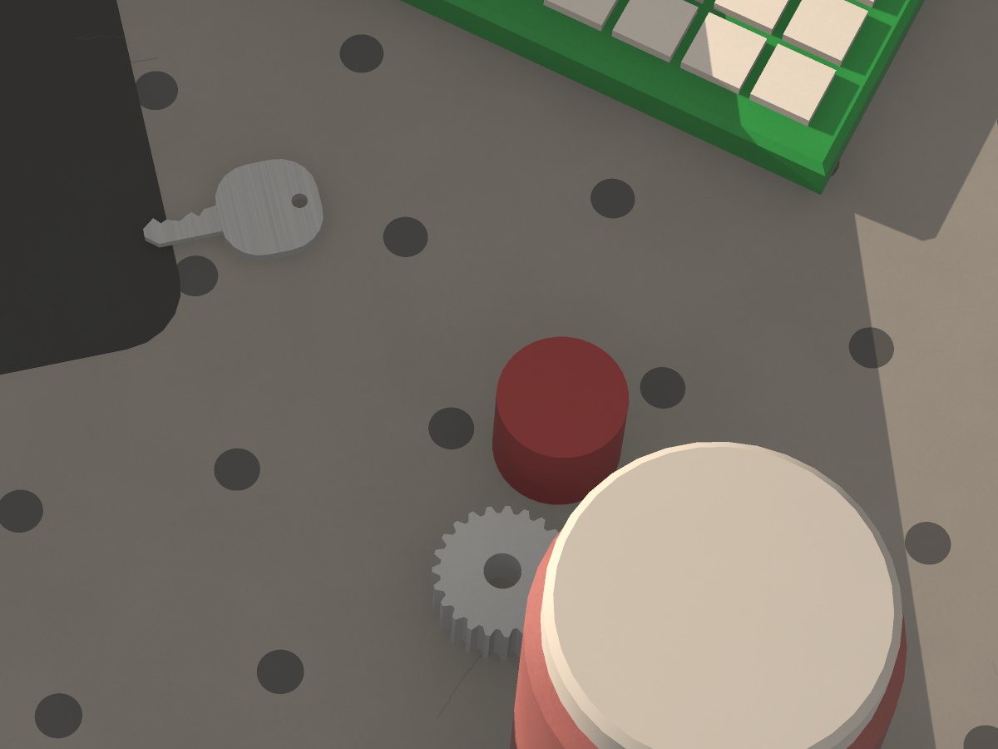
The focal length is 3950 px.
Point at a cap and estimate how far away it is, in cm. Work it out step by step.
Location: (559, 419)
Opposite edges: (553, 503), (567, 337)
Size in pixels = sqrt((567 - 553)^2 + (503 - 337)^2) = 167 px
Actual size ≈ 4.1 cm
Depth = focal length * actual size / size in pixels = 3950 * 4.1 / 167 = 97.0 cm
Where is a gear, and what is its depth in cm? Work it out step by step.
Location: (481, 562)
Opposite edges: (465, 642), (508, 506)
Size in pixels = sqrt((508 - 465)^2 + (642 - 506)^2) = 143 px
Actual size ≈ 3.4 cm
Depth = focal length * actual size / size in pixels = 3950 * 3.4 / 143 = 93.9 cm
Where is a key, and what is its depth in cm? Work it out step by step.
Location: (254, 213)
Opposite edges: (144, 234), (319, 199)
Size in pixels = sqrt((319 - 144)^2 + (234 - 199)^2) = 178 px
Actual size ≈ 4.4 cm
Depth = focal length * actual size / size in pixels = 3950 * 4.4 / 178 = 97.6 cm
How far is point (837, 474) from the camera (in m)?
0.951
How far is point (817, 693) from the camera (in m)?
0.796
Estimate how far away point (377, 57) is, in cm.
99.4
